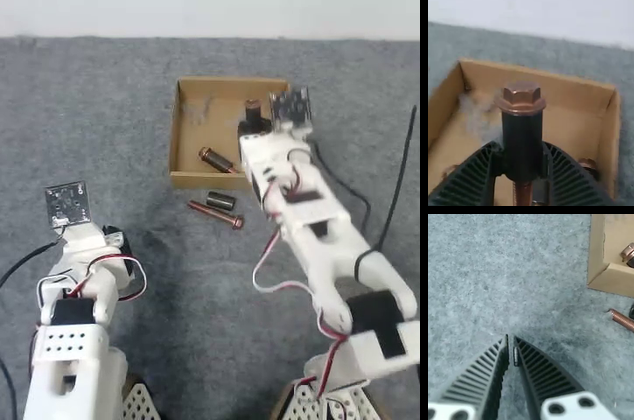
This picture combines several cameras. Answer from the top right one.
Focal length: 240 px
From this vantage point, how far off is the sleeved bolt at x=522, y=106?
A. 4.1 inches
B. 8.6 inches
A. 4.1 inches

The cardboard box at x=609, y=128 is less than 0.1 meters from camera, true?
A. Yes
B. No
B. No

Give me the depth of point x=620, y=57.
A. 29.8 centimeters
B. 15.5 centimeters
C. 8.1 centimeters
A. 29.8 centimeters

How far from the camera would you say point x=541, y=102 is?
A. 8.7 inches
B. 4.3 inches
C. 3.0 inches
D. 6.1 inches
B. 4.3 inches

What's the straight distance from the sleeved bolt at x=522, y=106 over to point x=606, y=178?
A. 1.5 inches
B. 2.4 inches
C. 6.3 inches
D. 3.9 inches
D. 3.9 inches

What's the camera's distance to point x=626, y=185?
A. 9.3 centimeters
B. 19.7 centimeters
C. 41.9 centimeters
B. 19.7 centimeters

